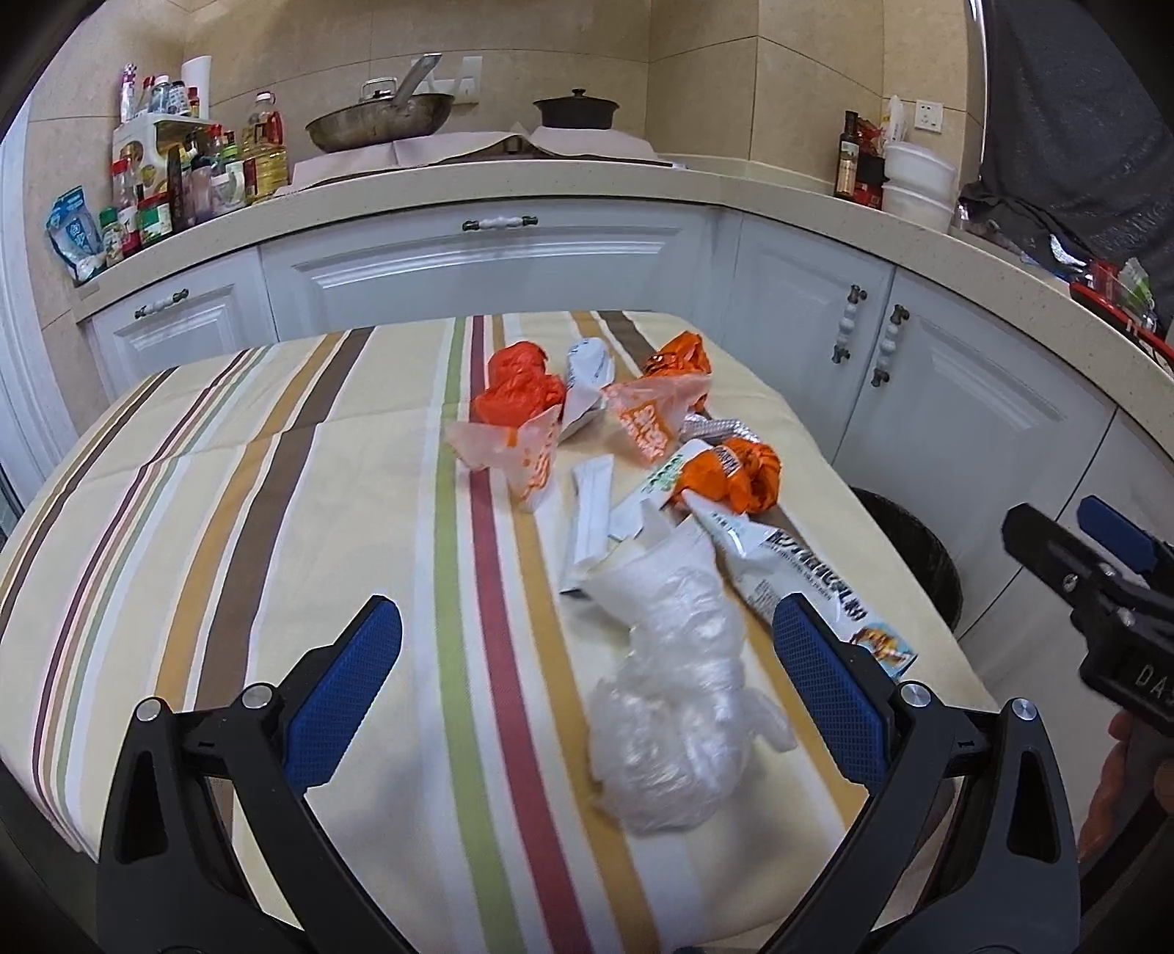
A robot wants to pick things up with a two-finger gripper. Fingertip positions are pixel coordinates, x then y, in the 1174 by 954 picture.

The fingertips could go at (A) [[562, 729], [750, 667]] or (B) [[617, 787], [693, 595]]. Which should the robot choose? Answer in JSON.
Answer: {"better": "A", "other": "too_narrow"}

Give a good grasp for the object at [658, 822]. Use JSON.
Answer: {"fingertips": [[548, 704], [748, 636]]}

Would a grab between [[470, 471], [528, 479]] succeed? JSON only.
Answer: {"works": false, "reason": "too_narrow"}

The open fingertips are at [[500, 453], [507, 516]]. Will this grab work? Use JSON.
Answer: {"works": true}

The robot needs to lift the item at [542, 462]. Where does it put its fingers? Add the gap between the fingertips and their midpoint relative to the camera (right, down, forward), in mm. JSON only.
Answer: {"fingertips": [[427, 480], [588, 457]], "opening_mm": 89, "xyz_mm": [-43, -3, 241]}

